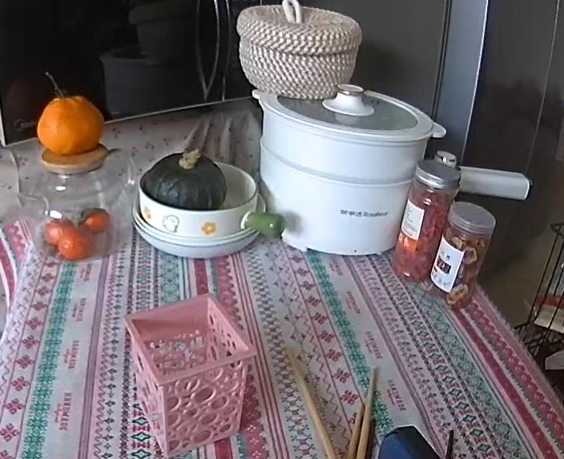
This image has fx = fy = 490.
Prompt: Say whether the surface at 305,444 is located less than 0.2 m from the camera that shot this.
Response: No

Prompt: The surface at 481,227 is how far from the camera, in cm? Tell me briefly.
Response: The depth of the surface at 481,227 is 54.2 cm.

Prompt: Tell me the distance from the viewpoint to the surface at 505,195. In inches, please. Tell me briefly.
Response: The surface at 505,195 lies at roughly 28.9 in from the camera.

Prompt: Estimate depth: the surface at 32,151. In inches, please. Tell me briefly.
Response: The surface at 32,151 lies at roughly 26.2 in from the camera.

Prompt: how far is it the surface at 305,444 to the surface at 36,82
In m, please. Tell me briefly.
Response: distance from the surface at 305,444 to the surface at 36,82 is roughly 0.558 m

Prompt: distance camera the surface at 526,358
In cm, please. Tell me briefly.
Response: The range from the camera to the surface at 526,358 is 52.7 cm.

